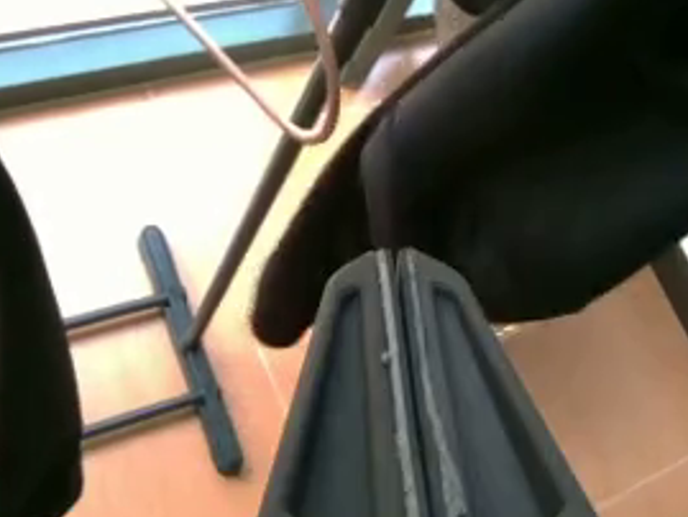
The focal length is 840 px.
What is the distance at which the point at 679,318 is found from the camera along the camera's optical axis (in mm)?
1571

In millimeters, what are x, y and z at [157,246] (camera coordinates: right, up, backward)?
(-291, 17, -1300)

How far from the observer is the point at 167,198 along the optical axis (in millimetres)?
1367

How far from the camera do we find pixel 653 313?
1.562 meters

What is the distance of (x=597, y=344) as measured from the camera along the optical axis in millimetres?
1496

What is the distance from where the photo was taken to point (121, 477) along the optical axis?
1175 millimetres

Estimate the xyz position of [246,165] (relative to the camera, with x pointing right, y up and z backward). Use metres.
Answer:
(-0.167, 0.159, -1.445)

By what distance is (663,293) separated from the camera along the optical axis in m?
1.589

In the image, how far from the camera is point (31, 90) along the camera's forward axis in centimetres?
136.1

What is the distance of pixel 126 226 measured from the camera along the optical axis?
132.3 centimetres

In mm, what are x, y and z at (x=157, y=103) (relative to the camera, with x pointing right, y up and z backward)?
(-319, 263, -1442)

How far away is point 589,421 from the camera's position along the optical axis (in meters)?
1.420
